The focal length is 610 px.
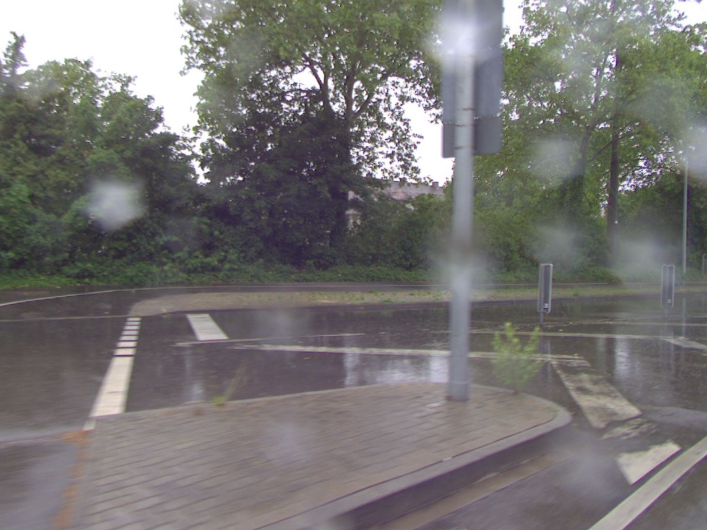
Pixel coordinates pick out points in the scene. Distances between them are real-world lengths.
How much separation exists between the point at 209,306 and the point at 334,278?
379 inches

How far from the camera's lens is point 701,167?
38.1 meters

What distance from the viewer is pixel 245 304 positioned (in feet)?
48.8

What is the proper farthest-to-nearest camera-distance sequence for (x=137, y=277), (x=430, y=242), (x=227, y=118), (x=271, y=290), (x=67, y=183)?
(x=430, y=242) → (x=67, y=183) → (x=227, y=118) → (x=137, y=277) → (x=271, y=290)

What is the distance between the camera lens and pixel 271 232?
24.0 metres

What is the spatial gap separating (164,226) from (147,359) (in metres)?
4.99

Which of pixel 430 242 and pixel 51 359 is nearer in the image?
pixel 51 359

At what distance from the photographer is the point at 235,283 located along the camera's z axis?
2013cm

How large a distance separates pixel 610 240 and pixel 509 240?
7.34 metres

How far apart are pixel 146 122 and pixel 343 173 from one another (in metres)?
7.74

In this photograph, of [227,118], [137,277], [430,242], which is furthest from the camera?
[430,242]

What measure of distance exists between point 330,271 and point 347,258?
188 centimetres

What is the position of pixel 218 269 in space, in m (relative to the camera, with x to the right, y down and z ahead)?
(-4.93, 0.15, 21.93)

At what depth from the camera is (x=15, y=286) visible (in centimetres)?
1768

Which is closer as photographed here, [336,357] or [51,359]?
[51,359]

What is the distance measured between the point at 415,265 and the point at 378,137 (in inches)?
210

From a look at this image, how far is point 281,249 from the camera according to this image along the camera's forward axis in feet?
80.6

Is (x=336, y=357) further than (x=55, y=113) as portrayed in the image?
Yes

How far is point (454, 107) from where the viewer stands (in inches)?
235

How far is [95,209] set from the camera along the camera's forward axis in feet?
61.8

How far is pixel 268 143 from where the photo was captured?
24758 mm

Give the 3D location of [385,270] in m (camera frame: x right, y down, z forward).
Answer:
(1.22, 0.22, 24.97)

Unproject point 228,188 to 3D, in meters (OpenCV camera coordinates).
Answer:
(-4.84, -2.82, 23.29)
